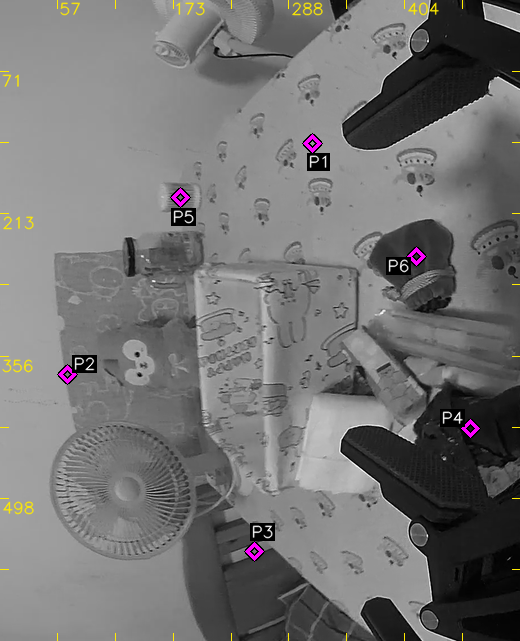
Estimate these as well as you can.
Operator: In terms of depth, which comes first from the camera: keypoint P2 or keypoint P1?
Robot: Keypoint P1
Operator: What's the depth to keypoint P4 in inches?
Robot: 6.4 inches
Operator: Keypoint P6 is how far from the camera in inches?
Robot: 8.0 inches
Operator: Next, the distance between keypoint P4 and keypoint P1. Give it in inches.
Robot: 11.6 inches
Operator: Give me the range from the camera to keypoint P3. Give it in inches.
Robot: 33.4 inches
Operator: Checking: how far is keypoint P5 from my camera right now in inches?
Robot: 23.6 inches
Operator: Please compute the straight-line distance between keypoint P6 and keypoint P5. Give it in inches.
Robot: 19.8 inches
